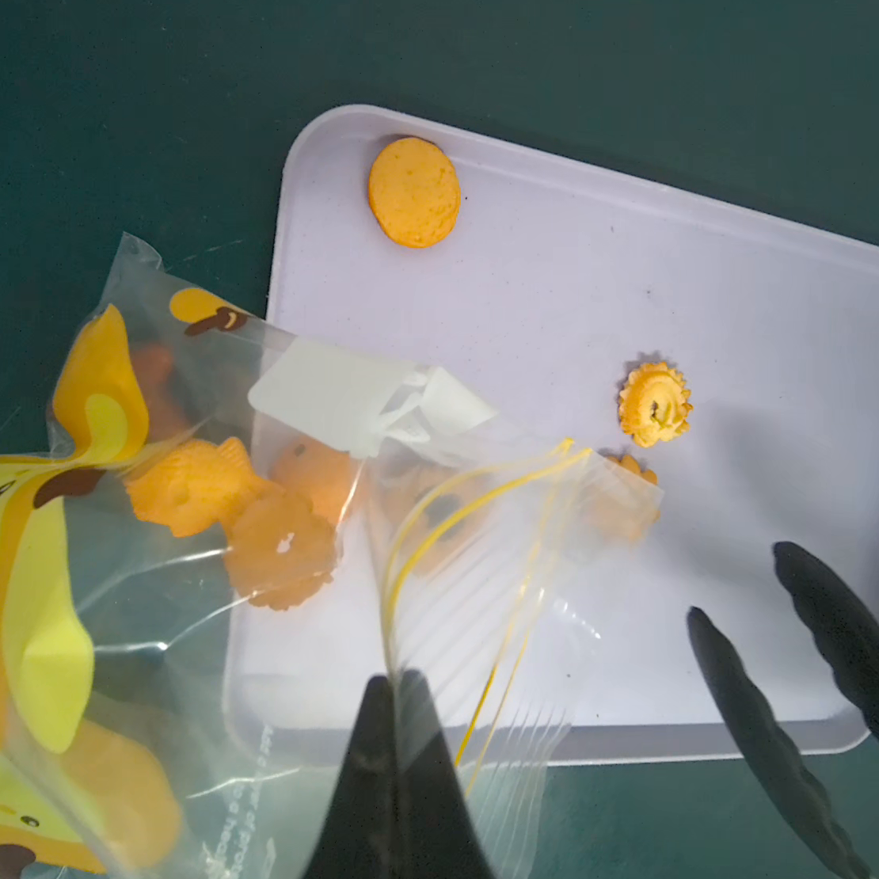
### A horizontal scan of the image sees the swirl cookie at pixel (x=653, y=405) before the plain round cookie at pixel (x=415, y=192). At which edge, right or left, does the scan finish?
left

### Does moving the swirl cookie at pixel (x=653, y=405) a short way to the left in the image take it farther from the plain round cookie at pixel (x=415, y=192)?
no

